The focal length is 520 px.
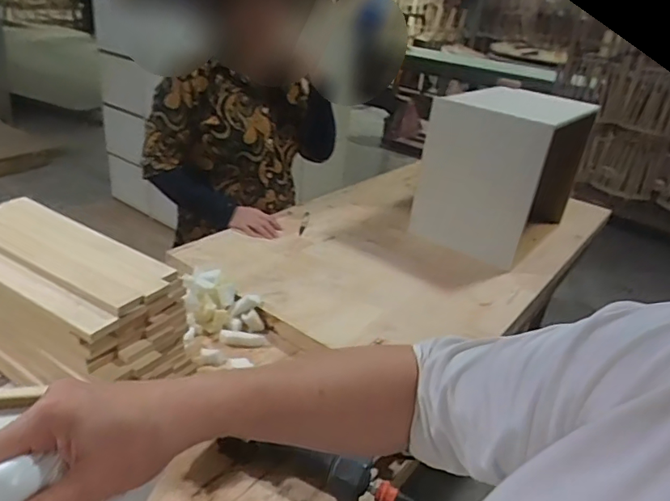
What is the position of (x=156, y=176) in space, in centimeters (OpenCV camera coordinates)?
(-41.0, -17.0, 120.2)

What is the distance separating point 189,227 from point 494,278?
0.76m

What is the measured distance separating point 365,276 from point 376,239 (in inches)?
8.80

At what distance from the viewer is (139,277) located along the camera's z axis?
0.69m

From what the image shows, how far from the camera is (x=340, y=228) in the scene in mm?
1309

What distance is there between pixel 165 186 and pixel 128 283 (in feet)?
1.93

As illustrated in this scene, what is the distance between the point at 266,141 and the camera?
4.139 feet

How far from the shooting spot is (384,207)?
4.833 ft

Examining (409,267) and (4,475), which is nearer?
(4,475)

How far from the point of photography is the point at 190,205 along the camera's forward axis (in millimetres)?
1260

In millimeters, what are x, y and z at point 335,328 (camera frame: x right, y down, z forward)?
(1, 138, 926)

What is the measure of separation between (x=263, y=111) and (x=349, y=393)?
3.235ft

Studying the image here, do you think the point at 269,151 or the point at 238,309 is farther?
the point at 269,151

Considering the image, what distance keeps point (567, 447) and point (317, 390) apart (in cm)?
17.0

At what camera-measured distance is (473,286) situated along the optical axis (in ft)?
3.63

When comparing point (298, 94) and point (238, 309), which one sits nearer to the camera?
point (238, 309)

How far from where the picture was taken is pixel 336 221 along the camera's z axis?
134.2 centimetres

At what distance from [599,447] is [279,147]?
1.14 metres

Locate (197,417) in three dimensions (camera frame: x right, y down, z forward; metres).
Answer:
(-0.082, 0.099, 0.310)

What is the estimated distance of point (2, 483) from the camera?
10.18 inches

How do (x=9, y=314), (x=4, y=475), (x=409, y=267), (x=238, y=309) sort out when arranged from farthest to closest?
1. (x=409, y=267)
2. (x=238, y=309)
3. (x=9, y=314)
4. (x=4, y=475)

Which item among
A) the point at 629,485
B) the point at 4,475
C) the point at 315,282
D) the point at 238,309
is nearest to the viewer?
the point at 629,485

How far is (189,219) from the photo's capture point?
52.25 inches
